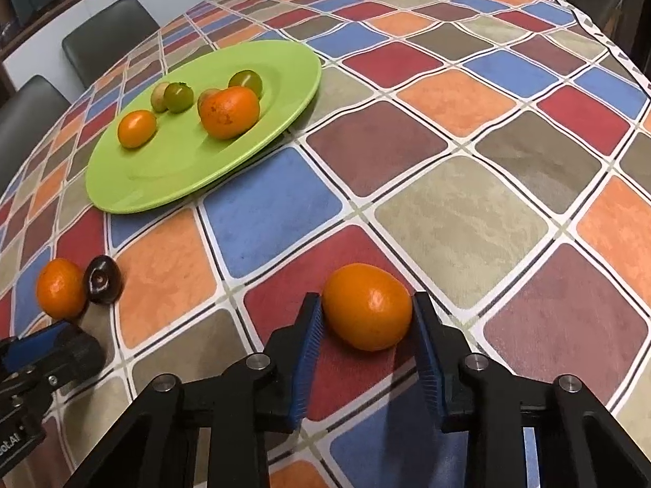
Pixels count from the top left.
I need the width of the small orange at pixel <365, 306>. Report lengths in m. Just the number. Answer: 0.036
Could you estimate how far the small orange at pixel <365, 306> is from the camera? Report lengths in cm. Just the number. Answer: 10.5
